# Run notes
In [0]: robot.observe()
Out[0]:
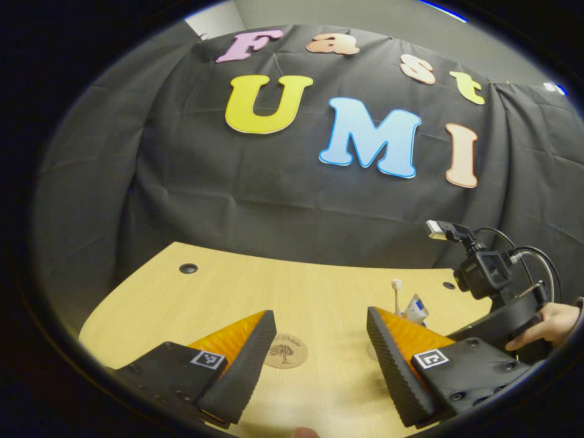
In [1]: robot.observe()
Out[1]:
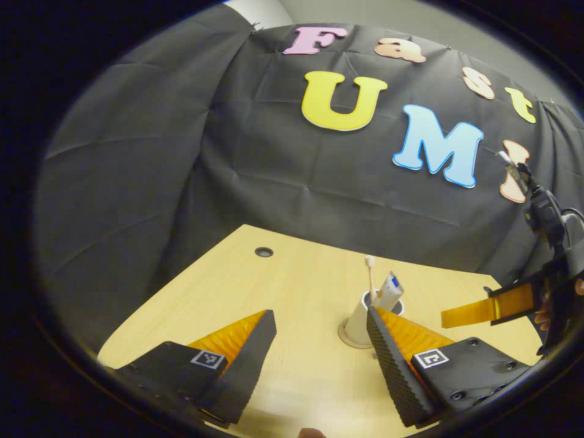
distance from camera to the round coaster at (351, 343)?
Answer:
Depth: 29.4 cm.
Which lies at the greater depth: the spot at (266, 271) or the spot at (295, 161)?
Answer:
It's the spot at (295, 161).
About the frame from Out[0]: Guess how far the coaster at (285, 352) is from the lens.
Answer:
The camera is 28.3 cm from the coaster at (285, 352).
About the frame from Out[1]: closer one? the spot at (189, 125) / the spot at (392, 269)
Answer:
The spot at (392, 269) is in front.
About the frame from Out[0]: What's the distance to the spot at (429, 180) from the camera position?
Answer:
Depth: 66.8 cm.
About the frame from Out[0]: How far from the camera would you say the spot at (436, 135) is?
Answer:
Looks like 63.6 cm.
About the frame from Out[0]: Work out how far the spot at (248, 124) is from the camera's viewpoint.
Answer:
Roughly 71.0 cm.
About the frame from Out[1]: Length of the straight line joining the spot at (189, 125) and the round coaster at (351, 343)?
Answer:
Roughly 111.9 cm in a straight line.
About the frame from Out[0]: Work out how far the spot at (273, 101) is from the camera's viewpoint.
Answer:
Its depth is about 69.7 cm.
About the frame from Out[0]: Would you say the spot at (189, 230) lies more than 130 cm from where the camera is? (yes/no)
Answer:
No.
